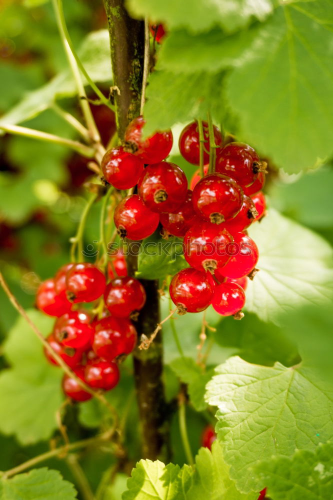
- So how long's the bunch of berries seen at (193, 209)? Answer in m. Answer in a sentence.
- It's 0.04 metres long.
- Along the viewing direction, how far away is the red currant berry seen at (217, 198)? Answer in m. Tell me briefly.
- Around 0.10 metres.
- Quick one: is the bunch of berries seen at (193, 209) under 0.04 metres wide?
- yes
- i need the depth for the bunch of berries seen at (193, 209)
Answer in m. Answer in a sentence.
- It's roughly 0.11 metres from the lens.
